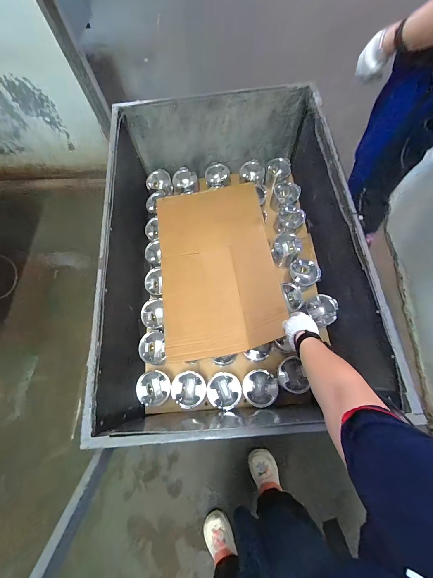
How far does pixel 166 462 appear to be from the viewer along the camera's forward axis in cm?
113.6

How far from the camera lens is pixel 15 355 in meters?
1.56

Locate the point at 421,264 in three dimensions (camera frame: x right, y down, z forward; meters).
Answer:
(0.980, -0.116, 1.215)

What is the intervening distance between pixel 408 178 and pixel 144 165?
123.7 cm

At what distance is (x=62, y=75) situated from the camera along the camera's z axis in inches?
45.76

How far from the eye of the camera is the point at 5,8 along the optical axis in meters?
0.96

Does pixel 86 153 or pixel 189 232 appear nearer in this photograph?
pixel 189 232

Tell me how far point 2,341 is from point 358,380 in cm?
188.5

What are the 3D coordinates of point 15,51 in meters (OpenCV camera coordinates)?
(-0.866, -1.023, 1.095)

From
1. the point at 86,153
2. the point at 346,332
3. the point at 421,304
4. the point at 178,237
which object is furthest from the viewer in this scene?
the point at 86,153

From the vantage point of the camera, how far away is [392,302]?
1.35 meters

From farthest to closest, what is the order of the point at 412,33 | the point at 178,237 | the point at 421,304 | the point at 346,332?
the point at 421,304, the point at 178,237, the point at 346,332, the point at 412,33

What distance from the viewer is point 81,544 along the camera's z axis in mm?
1033

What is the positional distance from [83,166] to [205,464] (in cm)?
181.3

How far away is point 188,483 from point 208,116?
1539 mm

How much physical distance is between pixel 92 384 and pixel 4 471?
1474 mm

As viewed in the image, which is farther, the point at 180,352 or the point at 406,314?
the point at 406,314

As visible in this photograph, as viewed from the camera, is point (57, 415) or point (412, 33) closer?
point (412, 33)

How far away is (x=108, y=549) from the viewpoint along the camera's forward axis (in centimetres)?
103.3

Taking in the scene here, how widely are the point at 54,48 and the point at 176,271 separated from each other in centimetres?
108.6

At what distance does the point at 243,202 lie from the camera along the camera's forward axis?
1085mm

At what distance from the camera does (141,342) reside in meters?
0.89

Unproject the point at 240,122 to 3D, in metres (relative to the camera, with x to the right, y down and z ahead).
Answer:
(0.096, -0.675, 1.029)
